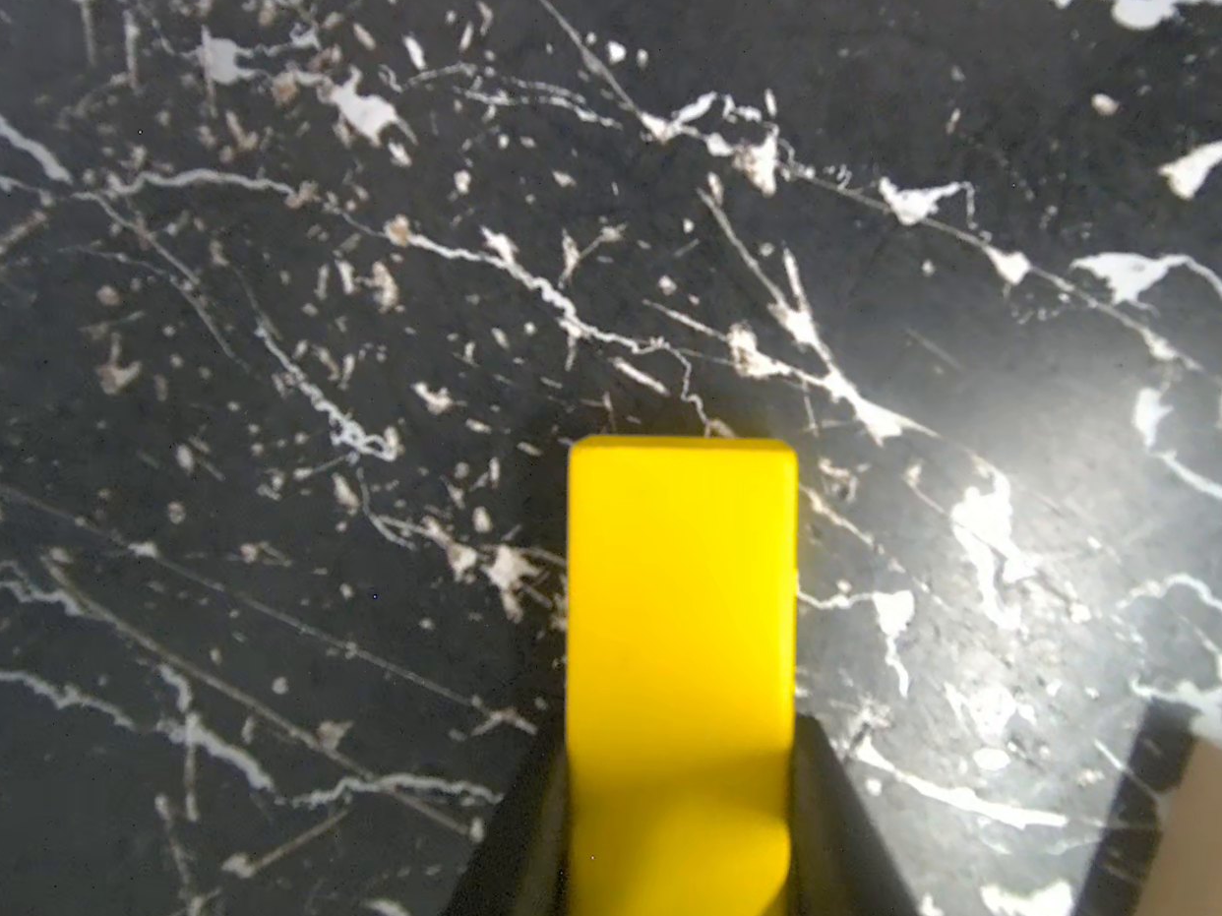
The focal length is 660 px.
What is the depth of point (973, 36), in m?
0.098
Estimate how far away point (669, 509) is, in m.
0.079
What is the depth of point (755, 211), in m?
0.098
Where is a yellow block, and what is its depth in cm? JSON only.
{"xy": [681, 512], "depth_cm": 7.9}
